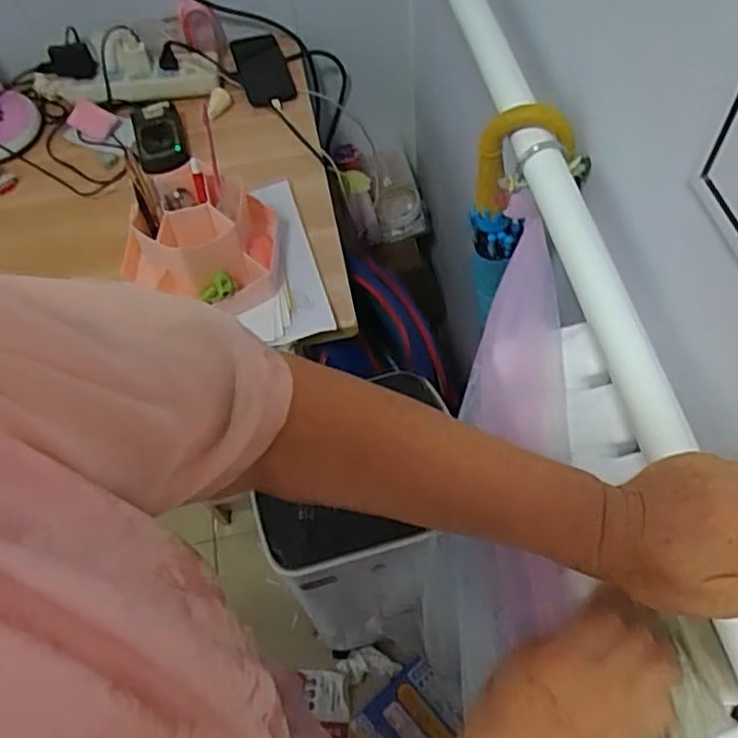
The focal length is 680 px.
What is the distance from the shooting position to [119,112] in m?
1.045

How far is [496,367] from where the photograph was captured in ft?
1.781

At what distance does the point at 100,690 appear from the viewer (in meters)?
0.239

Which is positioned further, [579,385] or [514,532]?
[579,385]

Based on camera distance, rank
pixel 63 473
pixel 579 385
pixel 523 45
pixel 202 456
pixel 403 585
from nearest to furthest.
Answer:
pixel 63 473, pixel 202 456, pixel 579 385, pixel 403 585, pixel 523 45

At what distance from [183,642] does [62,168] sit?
3.037 feet

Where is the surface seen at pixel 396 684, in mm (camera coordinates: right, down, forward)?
(52, 590, 1269)

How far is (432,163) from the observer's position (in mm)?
1660

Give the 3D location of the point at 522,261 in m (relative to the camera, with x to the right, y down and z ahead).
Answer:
(0.129, -0.091, 0.570)

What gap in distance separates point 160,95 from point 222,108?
103mm

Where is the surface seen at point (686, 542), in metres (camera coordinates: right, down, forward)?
(0.162, 0.088, 0.344)

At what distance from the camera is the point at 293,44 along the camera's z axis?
109.0 centimetres

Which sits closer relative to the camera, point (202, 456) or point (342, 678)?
point (202, 456)

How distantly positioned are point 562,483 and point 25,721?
277 mm

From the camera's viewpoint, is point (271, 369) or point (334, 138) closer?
point (271, 369)

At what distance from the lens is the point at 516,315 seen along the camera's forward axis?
1.833 feet

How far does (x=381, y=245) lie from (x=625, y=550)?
3.198 feet

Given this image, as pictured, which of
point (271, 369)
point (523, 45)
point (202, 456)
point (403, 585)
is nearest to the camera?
point (202, 456)

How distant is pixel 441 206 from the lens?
1.772m

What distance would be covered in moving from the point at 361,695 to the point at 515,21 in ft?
4.056

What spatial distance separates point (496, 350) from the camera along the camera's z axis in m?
0.552

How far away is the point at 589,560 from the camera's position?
1.200 ft

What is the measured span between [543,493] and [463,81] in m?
1.209
